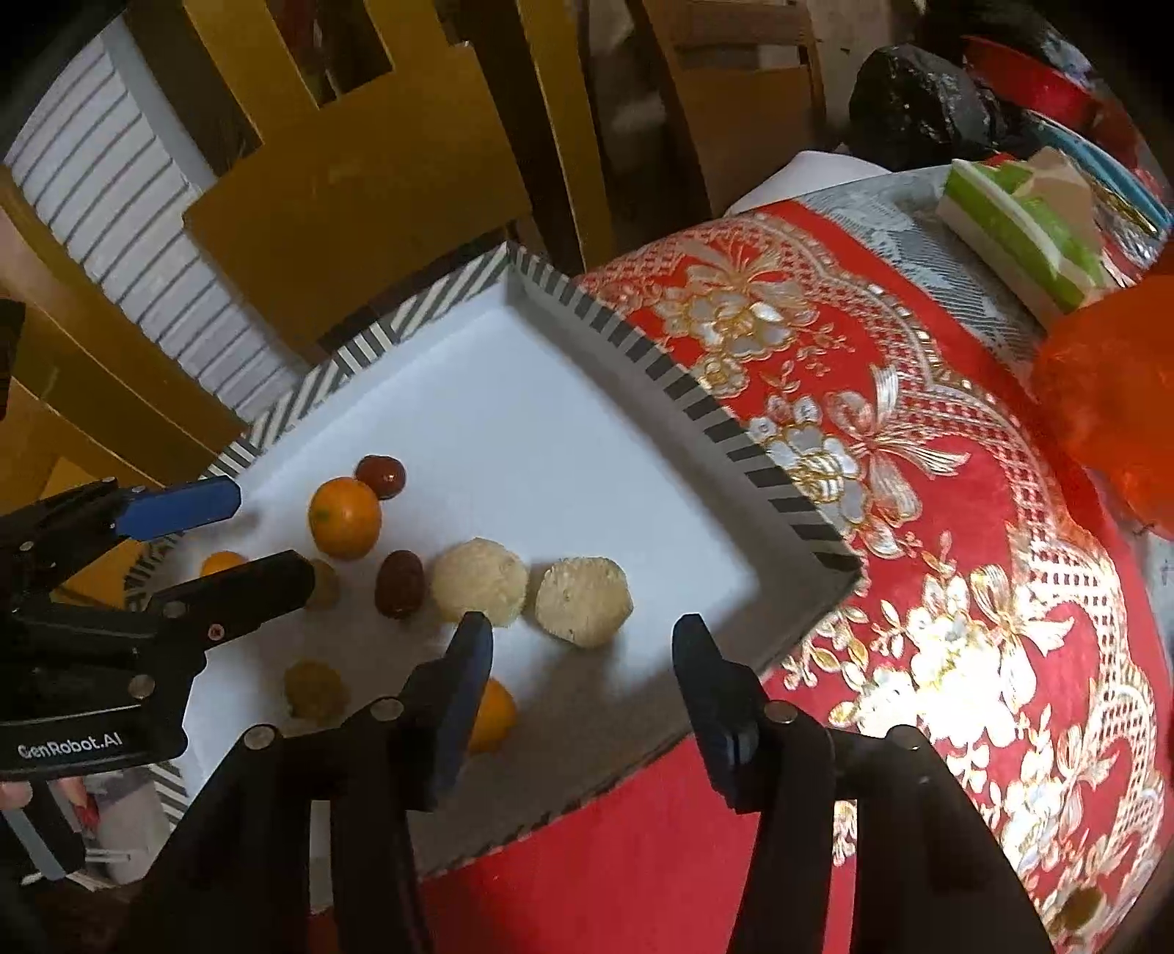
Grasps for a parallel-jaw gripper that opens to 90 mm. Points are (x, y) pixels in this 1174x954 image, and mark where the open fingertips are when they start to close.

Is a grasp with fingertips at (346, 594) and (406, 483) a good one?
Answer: No

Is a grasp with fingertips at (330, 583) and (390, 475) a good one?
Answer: Yes

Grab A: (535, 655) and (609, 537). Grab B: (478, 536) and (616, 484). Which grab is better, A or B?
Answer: A

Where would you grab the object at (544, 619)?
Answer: [[530, 656], [647, 558]]

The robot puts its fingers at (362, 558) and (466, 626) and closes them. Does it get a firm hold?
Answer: No

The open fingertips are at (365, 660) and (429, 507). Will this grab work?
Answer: Yes

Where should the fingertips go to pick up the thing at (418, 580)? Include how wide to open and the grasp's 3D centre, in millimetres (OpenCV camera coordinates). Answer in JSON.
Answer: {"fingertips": [[393, 641], [415, 537]], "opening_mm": 45, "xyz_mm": [-73, 34, 175]}

